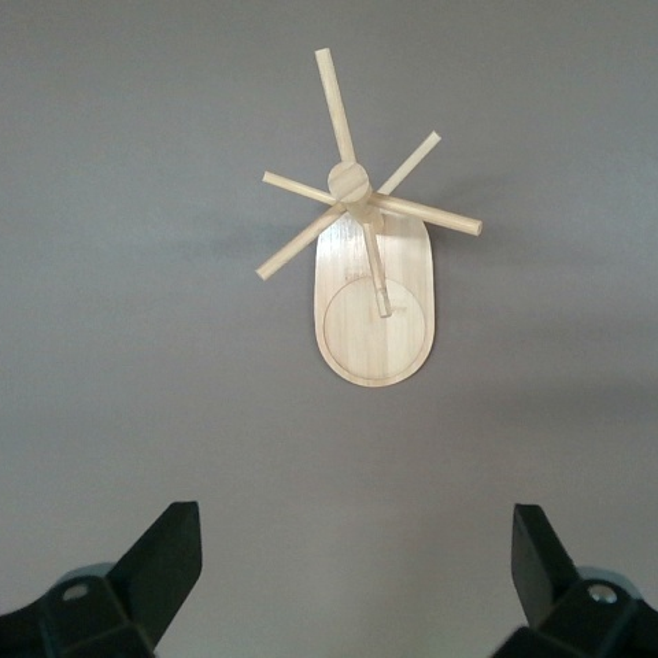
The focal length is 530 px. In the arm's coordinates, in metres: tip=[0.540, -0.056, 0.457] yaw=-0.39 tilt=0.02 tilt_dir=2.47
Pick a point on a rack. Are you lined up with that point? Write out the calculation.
Rack: at (373, 262)
Going straight down, the gripper lands at: (389, 356)
Offset right in the picture ≈ -0.007 m
Offset up in the picture ≈ 0.100 m
Picture right, in the arm's axes = (cos(yaw), sin(yaw)) = (cos(-0.39), sin(-0.39)) = (0.925, -0.380)
Picture up, in the arm's axes = (-sin(yaw), cos(yaw)) = (0.380, 0.925)
Move = offset right * picture right + offset up * picture up = -0.007 * (0.925, -0.380) + 0.100 * (0.380, 0.925) = (0.032, 0.095) m
Target = tip + move = (0.540, -0.056) + (0.032, 0.095) = (0.572, 0.039) m
Distance to move = sqrt(0.032^2 + 0.095^2) = 0.100 m
Lined up (within 0.02 m)? 0.100 >= 0.02, so no
